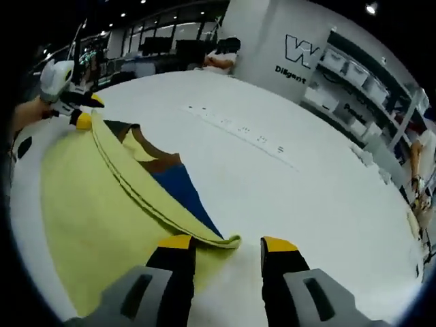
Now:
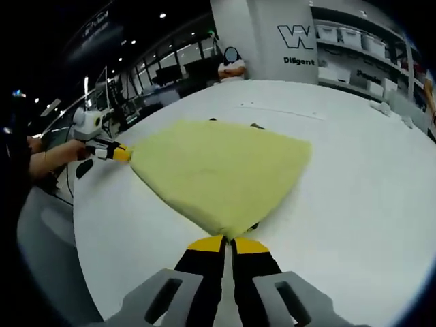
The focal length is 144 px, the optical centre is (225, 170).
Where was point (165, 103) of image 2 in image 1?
[138, 74]
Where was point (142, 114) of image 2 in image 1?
[113, 79]
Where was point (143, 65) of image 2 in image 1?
[140, 27]
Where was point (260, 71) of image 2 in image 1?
[245, 71]
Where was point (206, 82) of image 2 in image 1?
[188, 64]
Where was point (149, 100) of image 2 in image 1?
[125, 66]
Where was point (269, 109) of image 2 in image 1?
[220, 124]
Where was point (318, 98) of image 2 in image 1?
[295, 124]
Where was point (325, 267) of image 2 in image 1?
out of view
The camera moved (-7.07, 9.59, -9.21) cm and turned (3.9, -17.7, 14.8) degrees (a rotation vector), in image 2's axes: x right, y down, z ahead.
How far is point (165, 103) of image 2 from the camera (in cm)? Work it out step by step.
Same point in image 1: (138, 74)
Lens distortion: too large to triangulate
Estimated depth ≈ 211.3 cm
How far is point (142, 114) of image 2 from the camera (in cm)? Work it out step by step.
Same point in image 1: (113, 79)
Lens distortion: too large to triangulate
Estimated depth ≈ 221.8 cm
